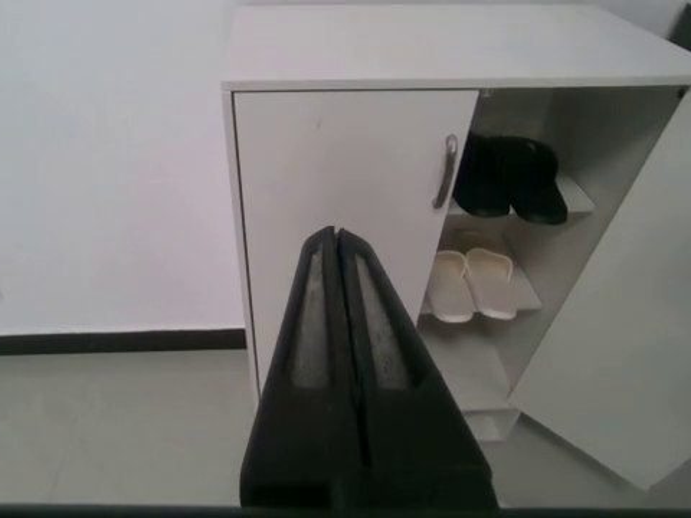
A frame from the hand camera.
(1) Is pixel x=130, y=312 less than 73 cm away from where the picture was taken? Return a boolean.
Solution: False
(2) Is pixel x=156, y=325 less than 50 cm away from where the picture was taken? Return a boolean.
Solution: False
(3) Is pixel x=192, y=301 less than 240 cm away from where the picture was taken? Return a boolean.
Solution: True
(4) Is pixel x=673, y=112 less than 100 cm away from where the picture was taken? Return a boolean.
Solution: True
(5) Is pixel x=10, y=213 less than 200 cm away from where the picture was taken? Return a boolean.
Solution: True
